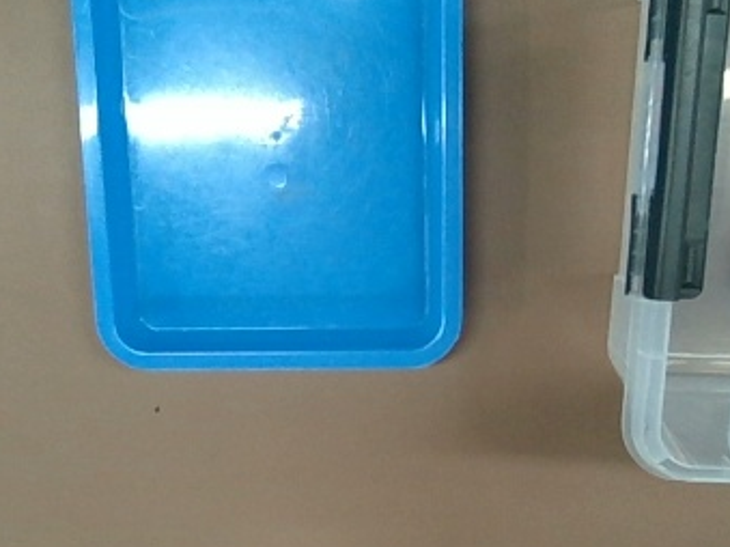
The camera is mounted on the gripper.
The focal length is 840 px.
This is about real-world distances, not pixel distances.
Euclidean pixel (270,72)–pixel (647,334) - 32.3 cm
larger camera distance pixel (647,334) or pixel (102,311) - pixel (102,311)
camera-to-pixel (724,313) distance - 61.3 cm
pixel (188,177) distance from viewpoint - 61.9 cm
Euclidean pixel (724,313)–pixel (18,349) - 53.4 cm
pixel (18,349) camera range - 64.0 cm
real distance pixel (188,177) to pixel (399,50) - 17.7 cm
